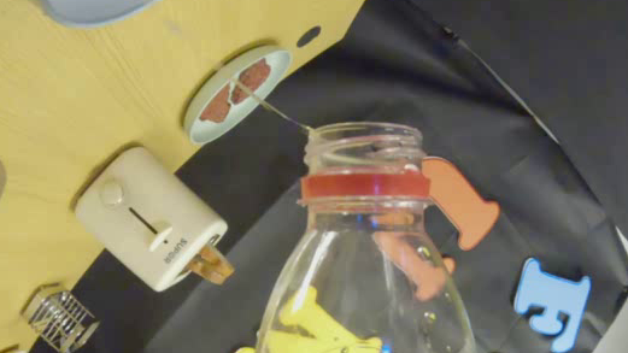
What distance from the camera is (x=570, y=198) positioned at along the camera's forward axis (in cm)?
105.8

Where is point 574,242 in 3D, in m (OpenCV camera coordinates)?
(0.826, 0.206, 1.049)

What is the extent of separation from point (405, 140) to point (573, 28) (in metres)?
0.919

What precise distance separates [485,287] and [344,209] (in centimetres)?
102.7

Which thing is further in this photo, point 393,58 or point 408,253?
point 393,58

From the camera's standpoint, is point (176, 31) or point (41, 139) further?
point (176, 31)

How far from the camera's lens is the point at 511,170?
1000mm

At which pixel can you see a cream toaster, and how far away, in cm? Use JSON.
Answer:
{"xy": [151, 218], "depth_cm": 42.2}

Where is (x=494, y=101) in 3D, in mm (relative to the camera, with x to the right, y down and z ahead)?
(486, -260, 1008)

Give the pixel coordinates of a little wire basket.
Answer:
(63, 319)

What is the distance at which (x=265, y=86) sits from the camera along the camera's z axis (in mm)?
645

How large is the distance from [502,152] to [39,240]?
105.1cm

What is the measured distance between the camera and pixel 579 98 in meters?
0.832

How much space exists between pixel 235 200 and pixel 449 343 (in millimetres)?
757

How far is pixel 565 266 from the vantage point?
1036 mm

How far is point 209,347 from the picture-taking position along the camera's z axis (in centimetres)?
75.3

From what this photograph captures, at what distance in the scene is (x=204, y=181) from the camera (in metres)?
0.797

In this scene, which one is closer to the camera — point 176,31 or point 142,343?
point 176,31

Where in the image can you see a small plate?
(235, 93)

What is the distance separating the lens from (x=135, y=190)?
1.404 feet
